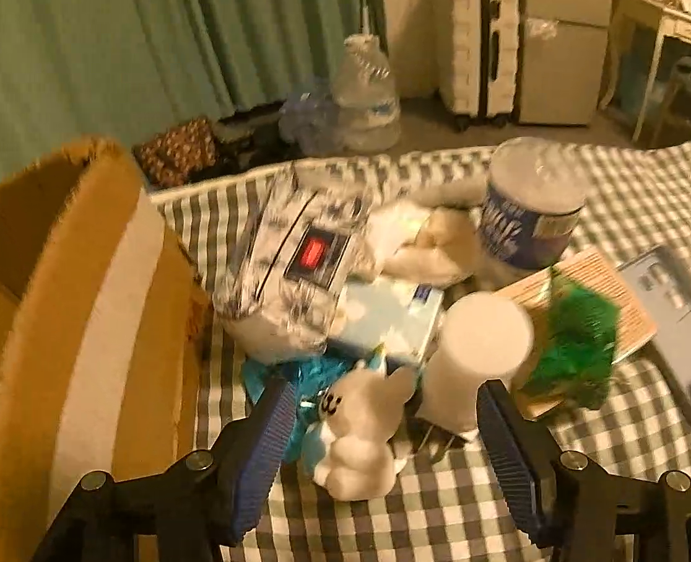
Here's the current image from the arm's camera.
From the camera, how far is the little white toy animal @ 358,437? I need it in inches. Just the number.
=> 6.1
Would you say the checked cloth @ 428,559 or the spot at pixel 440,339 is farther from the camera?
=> checked cloth @ 428,559
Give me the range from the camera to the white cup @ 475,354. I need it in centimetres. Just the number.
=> 11.8
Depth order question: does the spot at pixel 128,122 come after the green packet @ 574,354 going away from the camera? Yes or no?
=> Yes
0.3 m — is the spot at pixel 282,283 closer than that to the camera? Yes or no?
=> Yes
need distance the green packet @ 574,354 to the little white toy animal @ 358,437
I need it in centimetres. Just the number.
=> 10.2
